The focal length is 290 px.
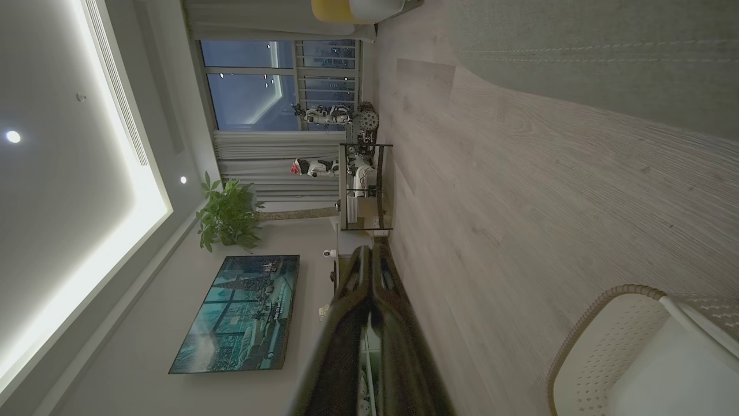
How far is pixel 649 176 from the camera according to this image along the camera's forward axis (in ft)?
1.350

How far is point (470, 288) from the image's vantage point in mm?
1032

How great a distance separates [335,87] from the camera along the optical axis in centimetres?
368.5

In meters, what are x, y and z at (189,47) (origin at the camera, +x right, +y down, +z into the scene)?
(-2.041, -1.838, 3.202)

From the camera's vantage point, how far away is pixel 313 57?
3.510 m

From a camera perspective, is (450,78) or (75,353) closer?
(450,78)

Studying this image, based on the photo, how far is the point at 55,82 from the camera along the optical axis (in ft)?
7.245

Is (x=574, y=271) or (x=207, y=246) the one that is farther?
(x=207, y=246)

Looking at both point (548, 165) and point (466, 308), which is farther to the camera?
point (466, 308)

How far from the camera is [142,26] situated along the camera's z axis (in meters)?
3.010

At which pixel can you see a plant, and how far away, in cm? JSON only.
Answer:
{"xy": [228, 214], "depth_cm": 324.4}

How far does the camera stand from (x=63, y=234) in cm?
228.9

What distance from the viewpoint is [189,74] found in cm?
334.9

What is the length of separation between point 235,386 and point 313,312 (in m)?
0.722

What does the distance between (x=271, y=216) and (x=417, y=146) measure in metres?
2.095

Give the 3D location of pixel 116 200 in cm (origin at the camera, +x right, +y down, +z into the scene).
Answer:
(-253.8, -8.6, 284.4)

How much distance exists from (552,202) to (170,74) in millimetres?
4180

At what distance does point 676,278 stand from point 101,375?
10.129ft
